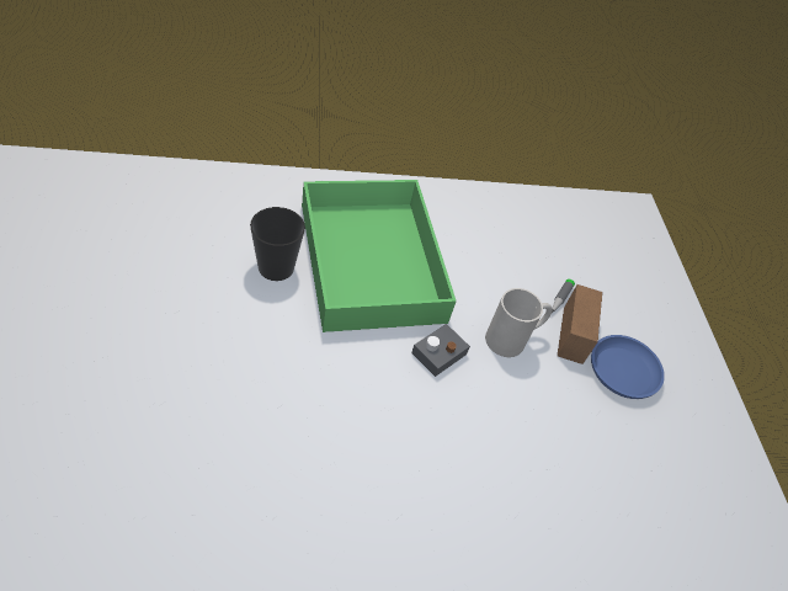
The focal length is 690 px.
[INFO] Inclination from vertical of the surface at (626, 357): 89 degrees
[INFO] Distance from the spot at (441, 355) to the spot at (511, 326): 12.4 centimeters
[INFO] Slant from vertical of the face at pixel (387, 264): 90 degrees
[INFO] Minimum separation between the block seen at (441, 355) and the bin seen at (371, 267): 1.7 centimeters
